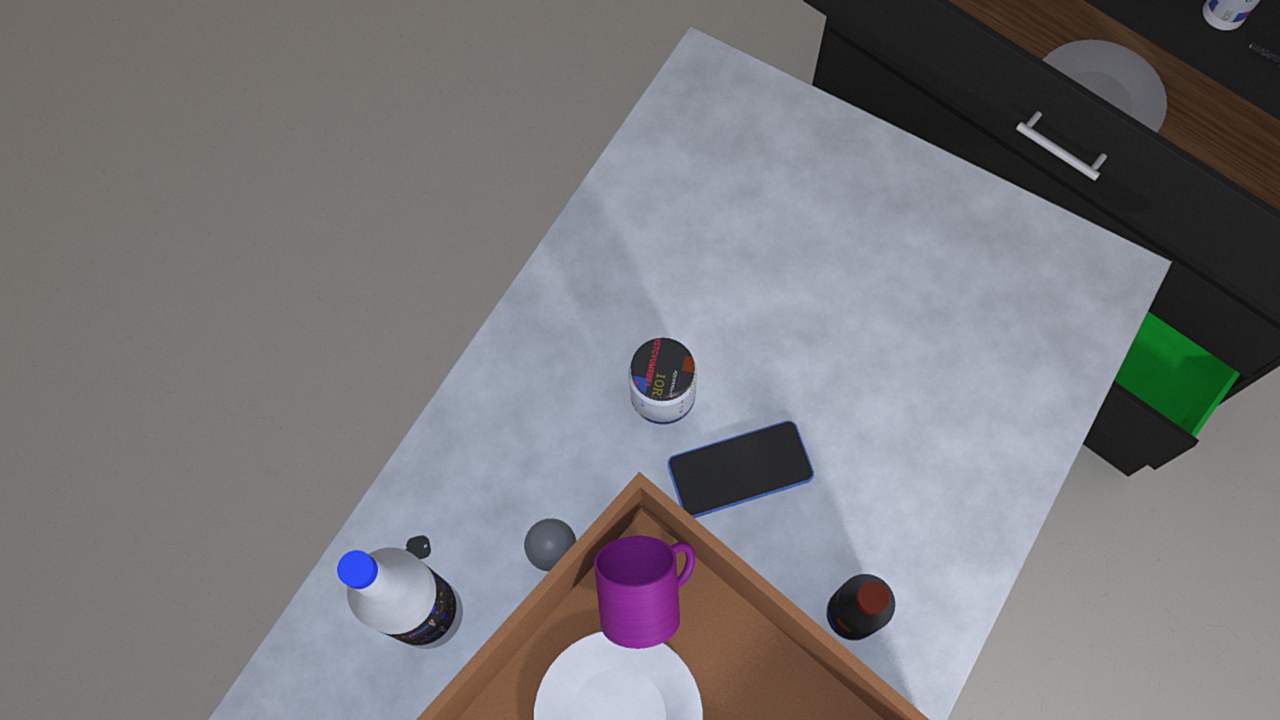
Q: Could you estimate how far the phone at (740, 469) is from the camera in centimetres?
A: 125
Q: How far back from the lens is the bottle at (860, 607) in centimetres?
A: 108
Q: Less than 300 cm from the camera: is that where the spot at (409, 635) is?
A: yes
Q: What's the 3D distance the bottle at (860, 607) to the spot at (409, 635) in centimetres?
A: 44
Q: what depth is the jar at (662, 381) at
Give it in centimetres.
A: 119
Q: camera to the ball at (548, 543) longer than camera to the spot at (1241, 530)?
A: no
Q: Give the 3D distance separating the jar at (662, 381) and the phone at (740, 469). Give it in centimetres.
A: 14
